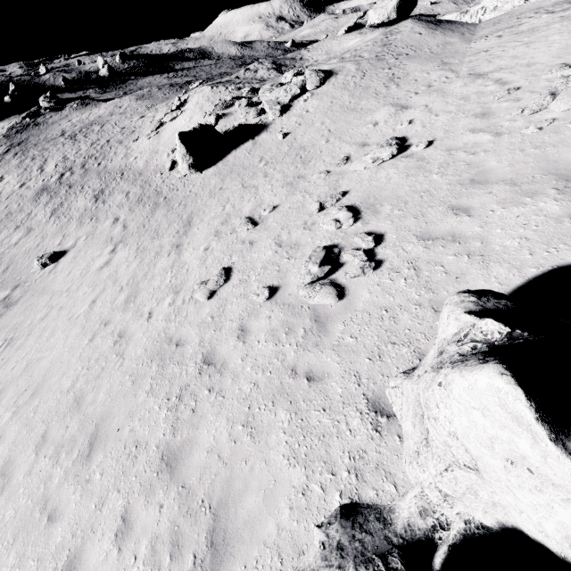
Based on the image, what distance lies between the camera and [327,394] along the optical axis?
5133mm

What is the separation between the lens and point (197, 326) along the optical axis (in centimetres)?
814

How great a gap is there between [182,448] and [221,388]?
1.31 metres

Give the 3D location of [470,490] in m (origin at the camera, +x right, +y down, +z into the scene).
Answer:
(1.91, 2.12, 2.95)

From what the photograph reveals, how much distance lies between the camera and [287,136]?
15.8m

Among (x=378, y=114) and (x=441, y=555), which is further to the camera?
(x=378, y=114)

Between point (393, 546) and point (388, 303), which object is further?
point (388, 303)

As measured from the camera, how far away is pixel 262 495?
176 inches

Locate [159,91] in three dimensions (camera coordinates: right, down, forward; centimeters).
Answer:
(-1834, -2819, 4147)

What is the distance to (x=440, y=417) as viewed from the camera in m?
2.74

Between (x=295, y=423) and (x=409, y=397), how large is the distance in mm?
2032

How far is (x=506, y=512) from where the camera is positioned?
2.70m

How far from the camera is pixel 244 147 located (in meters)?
17.0

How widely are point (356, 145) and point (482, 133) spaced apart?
4.69 m

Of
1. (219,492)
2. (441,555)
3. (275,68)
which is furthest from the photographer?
(275,68)

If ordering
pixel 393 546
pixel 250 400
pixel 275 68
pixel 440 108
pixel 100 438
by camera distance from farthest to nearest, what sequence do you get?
pixel 275 68 → pixel 440 108 → pixel 100 438 → pixel 250 400 → pixel 393 546

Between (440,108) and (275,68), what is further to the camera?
(275,68)

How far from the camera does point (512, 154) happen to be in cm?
738

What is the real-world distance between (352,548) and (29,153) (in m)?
45.8

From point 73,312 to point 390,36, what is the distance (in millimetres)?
25588

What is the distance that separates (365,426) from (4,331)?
16.3m

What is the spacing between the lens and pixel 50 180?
2539 cm

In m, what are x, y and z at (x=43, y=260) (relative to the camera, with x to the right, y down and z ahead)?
(-13.61, -1.38, 16.05)
